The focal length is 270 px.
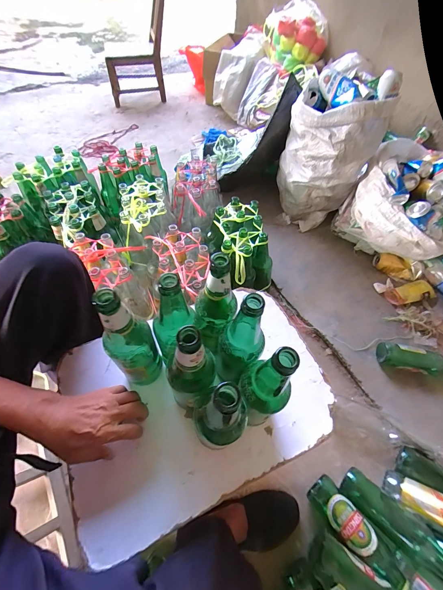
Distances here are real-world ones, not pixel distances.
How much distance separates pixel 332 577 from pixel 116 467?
42.3 centimetres

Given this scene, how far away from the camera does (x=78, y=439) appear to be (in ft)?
1.293

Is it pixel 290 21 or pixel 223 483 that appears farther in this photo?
pixel 290 21

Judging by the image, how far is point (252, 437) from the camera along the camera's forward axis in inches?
18.83

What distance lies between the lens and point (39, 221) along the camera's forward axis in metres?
0.884

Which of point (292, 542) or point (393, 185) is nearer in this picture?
point (292, 542)

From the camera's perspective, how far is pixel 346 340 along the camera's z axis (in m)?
0.835

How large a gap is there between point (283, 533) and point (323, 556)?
104 mm

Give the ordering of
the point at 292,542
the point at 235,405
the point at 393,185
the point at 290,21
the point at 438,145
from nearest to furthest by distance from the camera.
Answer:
1. the point at 235,405
2. the point at 292,542
3. the point at 393,185
4. the point at 438,145
5. the point at 290,21

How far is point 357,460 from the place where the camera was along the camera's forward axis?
70.8 centimetres

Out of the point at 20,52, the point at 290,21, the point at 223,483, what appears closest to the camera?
the point at 223,483

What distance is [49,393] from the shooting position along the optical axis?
1.331 ft

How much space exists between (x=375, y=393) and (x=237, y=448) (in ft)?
1.609

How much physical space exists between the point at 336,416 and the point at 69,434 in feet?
2.028

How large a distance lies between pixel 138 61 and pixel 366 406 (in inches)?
75.89

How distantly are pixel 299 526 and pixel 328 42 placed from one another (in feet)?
6.574

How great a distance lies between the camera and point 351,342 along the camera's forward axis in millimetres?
833

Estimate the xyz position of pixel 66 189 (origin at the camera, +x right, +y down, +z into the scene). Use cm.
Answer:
(-47.7, -33.1, 81.7)

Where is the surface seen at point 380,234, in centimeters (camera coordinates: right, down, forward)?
(54.2, -21.2, 90.4)

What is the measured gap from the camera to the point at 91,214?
782 mm

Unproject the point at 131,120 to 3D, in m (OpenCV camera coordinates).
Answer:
(-0.541, -1.055, 1.557)

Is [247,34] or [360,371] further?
[247,34]

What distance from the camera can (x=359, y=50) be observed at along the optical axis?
3.990ft
